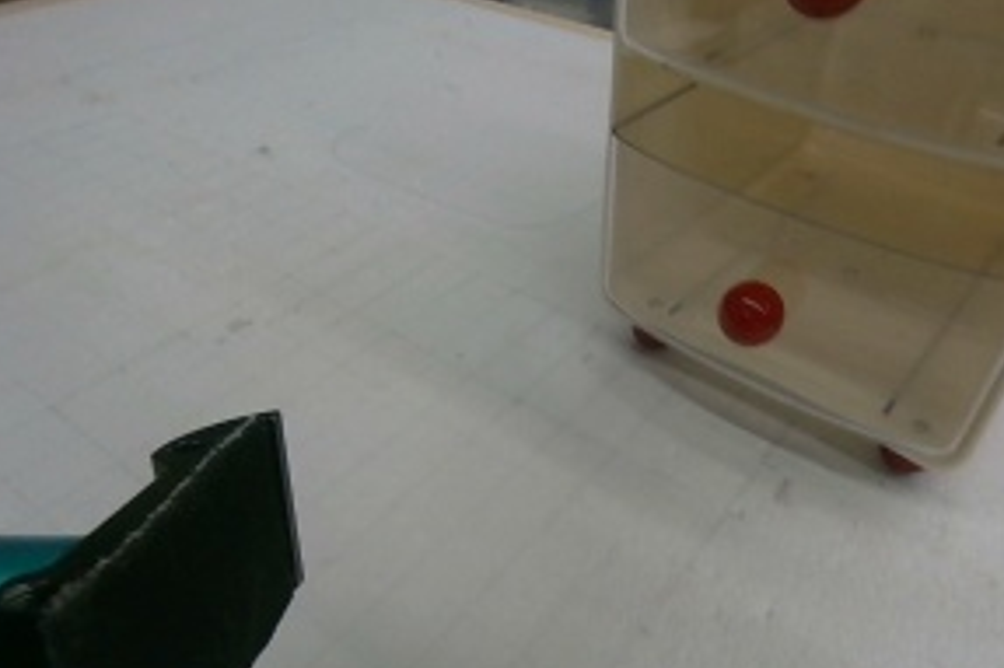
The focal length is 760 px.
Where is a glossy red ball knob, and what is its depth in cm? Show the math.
Position in the image: (750, 309)
Edges: (750, 281), (750, 344)
Size in pixels = 344 − 281 = 63 px
Actual size ≈ 1.6 cm
Distance from the camera = focal length × actual size / size in pixels = 760 × 1.6 / 63 = 19.3 cm
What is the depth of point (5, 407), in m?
0.24
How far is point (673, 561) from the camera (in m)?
0.21
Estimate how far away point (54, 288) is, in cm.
29.0
